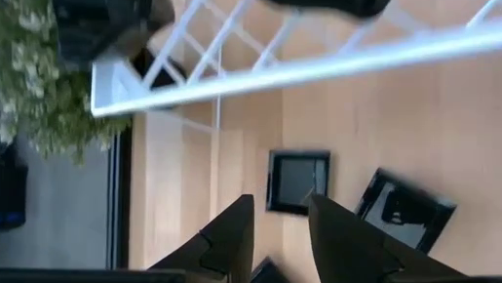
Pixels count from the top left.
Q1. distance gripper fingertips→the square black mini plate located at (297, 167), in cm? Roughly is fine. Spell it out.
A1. twenty centimetres

